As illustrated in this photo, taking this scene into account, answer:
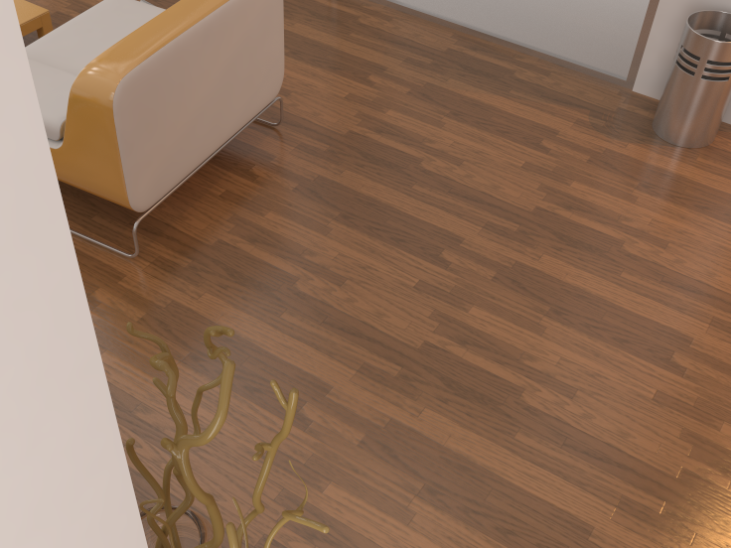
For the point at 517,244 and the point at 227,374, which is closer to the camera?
the point at 227,374

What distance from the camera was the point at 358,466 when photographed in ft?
7.62

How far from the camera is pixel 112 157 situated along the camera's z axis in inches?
101

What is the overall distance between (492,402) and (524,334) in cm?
30

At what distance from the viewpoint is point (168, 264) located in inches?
112

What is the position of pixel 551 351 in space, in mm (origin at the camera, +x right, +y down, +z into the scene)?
(561, 236, 2658)

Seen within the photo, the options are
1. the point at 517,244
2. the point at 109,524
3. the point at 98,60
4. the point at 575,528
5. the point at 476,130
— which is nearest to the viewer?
the point at 109,524

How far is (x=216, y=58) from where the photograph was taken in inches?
111

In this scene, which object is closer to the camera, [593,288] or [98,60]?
[98,60]

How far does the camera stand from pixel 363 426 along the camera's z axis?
2.42 metres

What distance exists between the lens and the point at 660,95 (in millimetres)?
3719

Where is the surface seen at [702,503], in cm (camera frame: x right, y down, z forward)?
(88, 60, 229)

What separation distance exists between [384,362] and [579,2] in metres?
1.96

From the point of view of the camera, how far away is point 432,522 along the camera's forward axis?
7.25 feet

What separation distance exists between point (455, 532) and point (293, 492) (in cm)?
42

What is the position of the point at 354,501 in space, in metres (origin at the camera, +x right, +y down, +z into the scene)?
(-0.03, 0.59, 2.24)

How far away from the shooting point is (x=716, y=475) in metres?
2.36

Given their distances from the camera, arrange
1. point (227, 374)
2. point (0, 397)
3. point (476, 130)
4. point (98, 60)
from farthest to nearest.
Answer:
point (476, 130) → point (98, 60) → point (227, 374) → point (0, 397)

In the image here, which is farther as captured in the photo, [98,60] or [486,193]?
[486,193]

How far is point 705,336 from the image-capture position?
2.74 m

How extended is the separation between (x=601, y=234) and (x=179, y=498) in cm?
170

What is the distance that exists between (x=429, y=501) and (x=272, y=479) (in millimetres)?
412

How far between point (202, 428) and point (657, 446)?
1252mm
